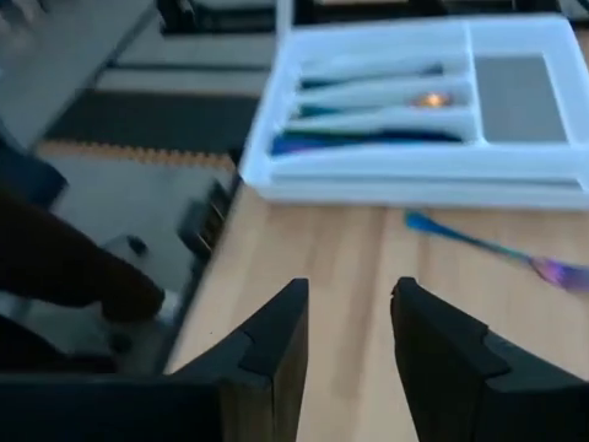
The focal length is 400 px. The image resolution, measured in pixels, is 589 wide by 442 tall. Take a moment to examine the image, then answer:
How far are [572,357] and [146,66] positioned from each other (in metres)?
2.507

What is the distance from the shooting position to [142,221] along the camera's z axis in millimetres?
1630

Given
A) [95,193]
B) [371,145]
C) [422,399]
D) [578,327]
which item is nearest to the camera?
[422,399]

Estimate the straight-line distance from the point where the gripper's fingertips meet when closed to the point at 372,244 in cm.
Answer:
32.5

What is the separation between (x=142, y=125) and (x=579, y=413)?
7.146ft

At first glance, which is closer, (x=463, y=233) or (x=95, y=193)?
(x=463, y=233)

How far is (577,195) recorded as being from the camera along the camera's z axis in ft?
1.223

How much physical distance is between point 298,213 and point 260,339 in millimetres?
401

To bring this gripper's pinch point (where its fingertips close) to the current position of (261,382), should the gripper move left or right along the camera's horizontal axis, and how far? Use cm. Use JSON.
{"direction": "left", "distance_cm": 2.0}

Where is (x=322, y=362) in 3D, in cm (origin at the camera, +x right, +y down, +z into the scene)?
(2.6, 13.1, 36.4)

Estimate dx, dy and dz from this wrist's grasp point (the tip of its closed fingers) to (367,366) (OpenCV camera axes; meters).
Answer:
(0.051, 0.112, 0.246)

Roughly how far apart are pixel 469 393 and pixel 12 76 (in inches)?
126.17

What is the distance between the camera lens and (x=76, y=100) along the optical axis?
7.445ft

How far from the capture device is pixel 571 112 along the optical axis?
45.5 centimetres

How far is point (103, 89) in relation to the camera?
227.8 cm

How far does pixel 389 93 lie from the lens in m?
0.512

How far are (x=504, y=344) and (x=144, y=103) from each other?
7.575ft

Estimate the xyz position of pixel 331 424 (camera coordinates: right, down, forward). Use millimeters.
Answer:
(32, 172, 333)

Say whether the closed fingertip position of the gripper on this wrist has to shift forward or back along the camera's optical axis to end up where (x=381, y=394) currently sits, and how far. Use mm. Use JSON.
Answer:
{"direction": "forward", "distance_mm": 230}

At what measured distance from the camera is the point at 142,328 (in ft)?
4.304

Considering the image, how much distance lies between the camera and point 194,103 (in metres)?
2.042

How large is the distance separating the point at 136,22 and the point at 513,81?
9.204ft

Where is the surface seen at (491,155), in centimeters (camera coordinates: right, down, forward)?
(21.0, -7.0, 41.4)

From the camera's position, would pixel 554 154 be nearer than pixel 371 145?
Yes

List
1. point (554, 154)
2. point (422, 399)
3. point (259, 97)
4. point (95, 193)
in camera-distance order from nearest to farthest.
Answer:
point (422, 399) → point (554, 154) → point (95, 193) → point (259, 97)

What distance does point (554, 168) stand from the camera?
408 millimetres

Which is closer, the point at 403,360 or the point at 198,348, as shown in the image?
the point at 403,360
